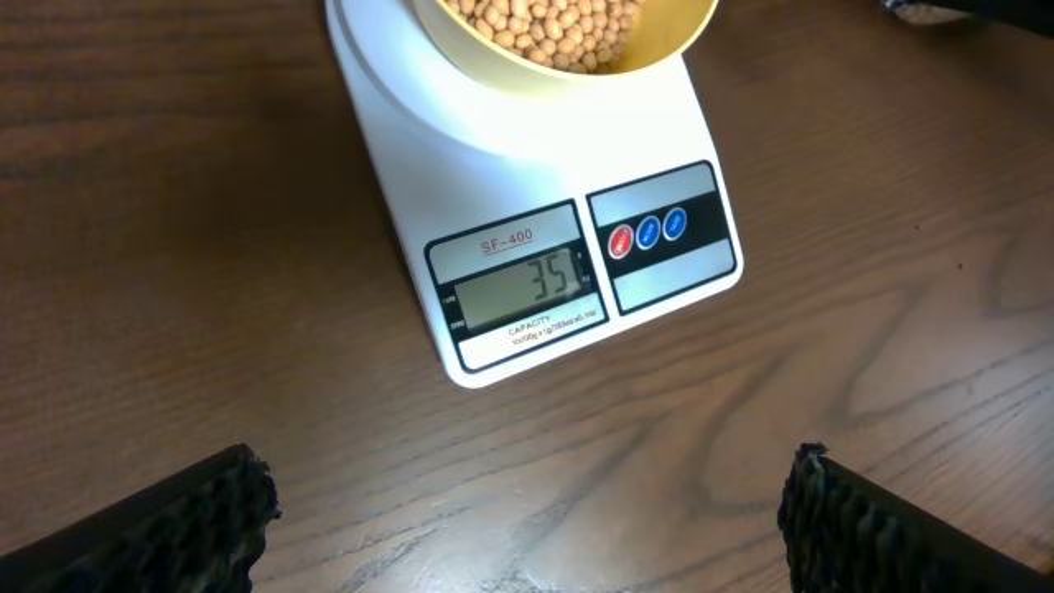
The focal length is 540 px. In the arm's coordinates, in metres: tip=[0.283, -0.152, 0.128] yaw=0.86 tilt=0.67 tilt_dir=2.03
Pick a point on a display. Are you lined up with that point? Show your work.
Display: pixel (536, 282)
Going straight down, the gripper lands at: (433, 423)
Offset right in the image ≈ 0.038 m
Offset up in the image ≈ 0.059 m
Image right, in the arm's axes = (cos(yaw), sin(yaw)) = (cos(0.86), sin(0.86)) = (0.652, 0.758)
Image up, in the arm's axes = (-sin(yaw), cos(yaw)) = (-0.758, 0.652)
Move = offset right × image right + offset up × image up = 0.038 × (0.652, 0.758) + 0.059 × (-0.758, 0.652) = (-0.020, 0.067) m
Target = tip + move = (0.283, -0.152) + (-0.020, 0.067) = (0.263, -0.085) m
Distance to move = √((-0.020)² + 0.067²) = 0.070 m
Lined up (within 0.02 m)? 0.070 ≥ 0.02, so no
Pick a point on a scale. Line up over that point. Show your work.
Scale: pixel (557, 196)
Going straight down, the gripper lands at: (433, 423)
Offset right in the image ≈ 0.045 m
Offset up in the image ≈ 0.094 m
Image right, in the arm's axes = (cos(yaw), sin(yaw)) = (cos(0.86), sin(0.86)) = (0.652, 0.758)
Image up, in the arm's axes = (-sin(yaw), cos(yaw)) = (-0.758, 0.652)
Move = offset right × image right + offset up × image up = 0.045 × (0.652, 0.758) + 0.094 × (-0.758, 0.652) = (-0.042, 0.095) m
Target = tip + move = (0.283, -0.152) + (-0.042, 0.095) = (0.241, -0.057) m
Distance to move = √((-0.042)² + 0.095²) = 0.104 m
Already lined up (within 0.02 m)? 0.104 ≥ 0.02, so no
